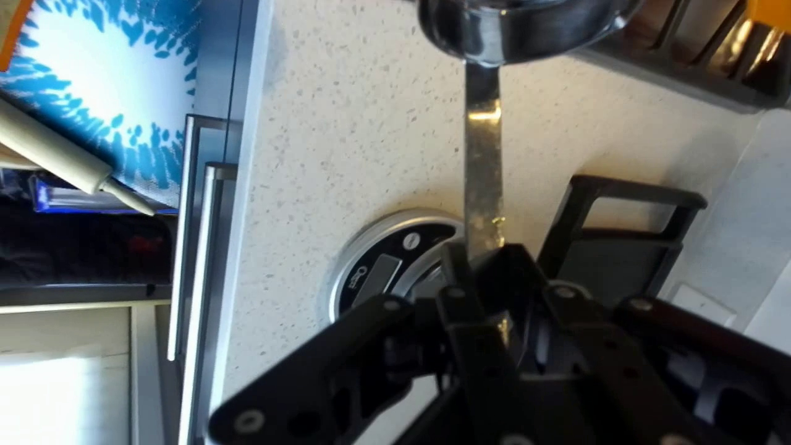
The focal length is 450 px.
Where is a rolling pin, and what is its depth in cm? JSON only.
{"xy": [55, 145], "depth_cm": 76.4}
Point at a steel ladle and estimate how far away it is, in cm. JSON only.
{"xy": [484, 154], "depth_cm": 16.6}
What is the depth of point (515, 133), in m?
0.403
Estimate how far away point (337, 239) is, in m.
0.360
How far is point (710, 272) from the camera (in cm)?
65.9
